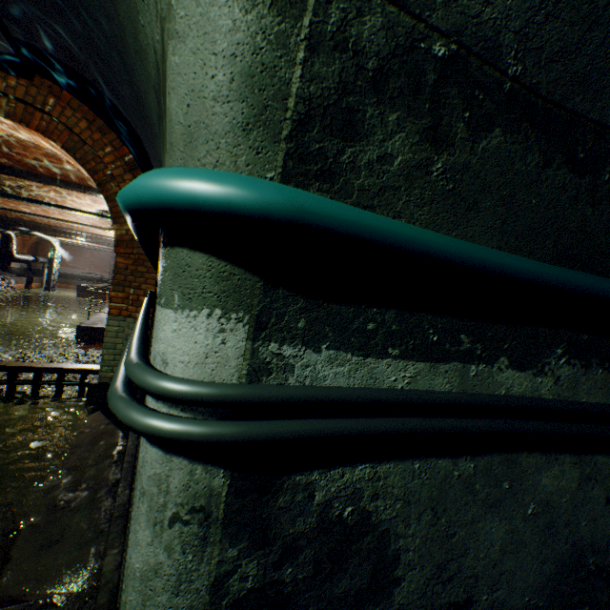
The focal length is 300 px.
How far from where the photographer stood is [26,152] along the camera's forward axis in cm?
732

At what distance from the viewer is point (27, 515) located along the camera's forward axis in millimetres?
2639

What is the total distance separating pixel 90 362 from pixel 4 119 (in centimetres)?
504

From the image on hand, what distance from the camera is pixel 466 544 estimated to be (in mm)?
1264

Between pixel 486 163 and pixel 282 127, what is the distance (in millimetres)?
735

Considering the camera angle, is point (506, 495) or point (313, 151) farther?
point (506, 495)

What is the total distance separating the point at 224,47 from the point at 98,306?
38.3 metres

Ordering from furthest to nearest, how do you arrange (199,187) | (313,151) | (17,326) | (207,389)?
(17,326)
(313,151)
(207,389)
(199,187)

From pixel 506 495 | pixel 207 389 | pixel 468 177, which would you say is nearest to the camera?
pixel 207 389

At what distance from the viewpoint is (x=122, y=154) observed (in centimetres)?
461

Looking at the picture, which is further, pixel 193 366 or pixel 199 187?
pixel 193 366

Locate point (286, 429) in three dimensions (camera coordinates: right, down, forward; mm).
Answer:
(-50, 338, 828)

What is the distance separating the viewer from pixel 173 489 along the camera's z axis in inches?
33.0

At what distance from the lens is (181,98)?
80cm

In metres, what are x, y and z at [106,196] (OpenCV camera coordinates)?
(-3.07, -1.67, 4.71)

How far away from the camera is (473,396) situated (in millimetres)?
1118

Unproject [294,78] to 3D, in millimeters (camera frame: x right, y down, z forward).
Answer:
(-28, -580, 781)

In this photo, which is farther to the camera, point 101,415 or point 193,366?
point 101,415

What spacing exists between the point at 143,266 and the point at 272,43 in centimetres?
484

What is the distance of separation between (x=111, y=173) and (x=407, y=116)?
5.21 metres

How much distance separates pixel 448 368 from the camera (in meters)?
1.14

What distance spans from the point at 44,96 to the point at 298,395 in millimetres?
5778

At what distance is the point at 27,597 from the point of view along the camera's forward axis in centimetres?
182
